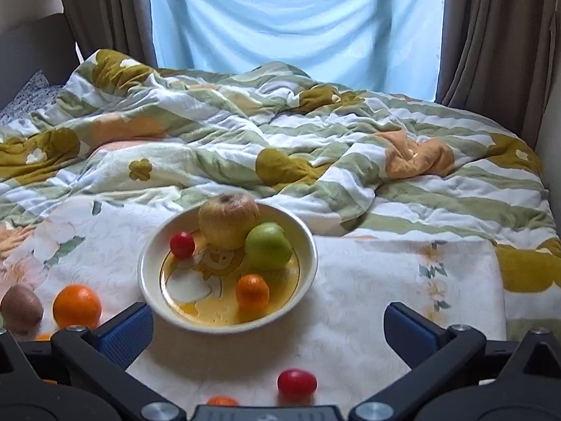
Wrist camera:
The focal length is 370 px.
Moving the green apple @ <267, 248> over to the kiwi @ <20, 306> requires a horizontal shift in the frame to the left.
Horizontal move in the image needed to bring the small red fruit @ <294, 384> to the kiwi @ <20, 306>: left.
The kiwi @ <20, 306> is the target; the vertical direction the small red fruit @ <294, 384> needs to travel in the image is up.
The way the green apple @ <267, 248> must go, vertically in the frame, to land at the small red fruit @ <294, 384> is down.
